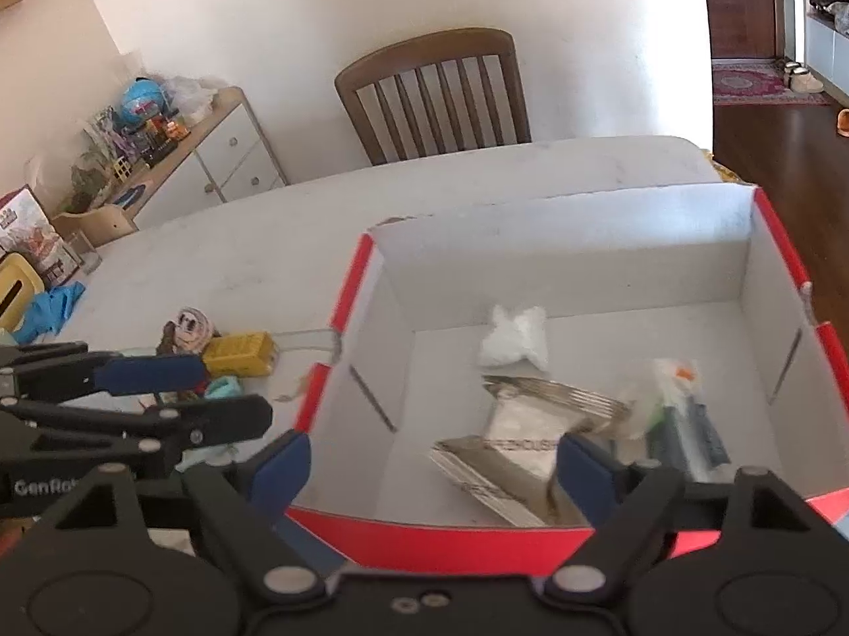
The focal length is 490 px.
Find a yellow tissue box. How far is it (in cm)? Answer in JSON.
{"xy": [247, 354], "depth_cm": 42.4}
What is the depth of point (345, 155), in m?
1.399
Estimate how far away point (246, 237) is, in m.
0.649
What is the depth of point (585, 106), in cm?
120.1
